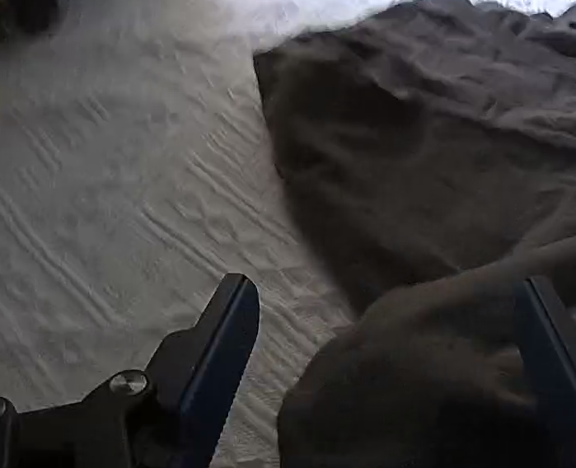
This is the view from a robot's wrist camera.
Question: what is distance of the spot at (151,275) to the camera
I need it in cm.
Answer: Around 17.8 cm

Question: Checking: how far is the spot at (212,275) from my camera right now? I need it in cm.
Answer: Around 17.9 cm

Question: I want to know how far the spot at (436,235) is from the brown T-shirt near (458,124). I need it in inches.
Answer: Around 2.5 in

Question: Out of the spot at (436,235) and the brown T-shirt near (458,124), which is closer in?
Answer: The spot at (436,235)

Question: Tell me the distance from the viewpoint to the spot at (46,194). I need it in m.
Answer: Around 0.197 m

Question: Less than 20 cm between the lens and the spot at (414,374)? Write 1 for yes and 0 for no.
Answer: 1

